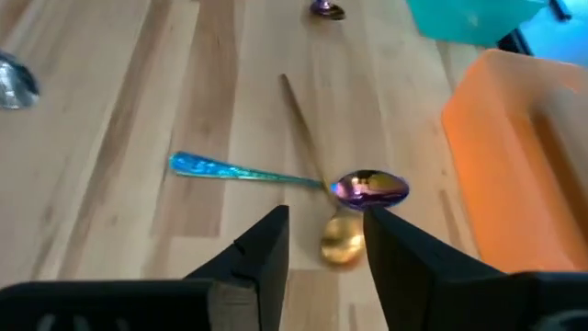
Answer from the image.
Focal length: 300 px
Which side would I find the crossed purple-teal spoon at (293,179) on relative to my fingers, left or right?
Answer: Looks like left.
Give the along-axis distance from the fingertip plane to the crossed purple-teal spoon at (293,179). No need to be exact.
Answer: About 12 cm.
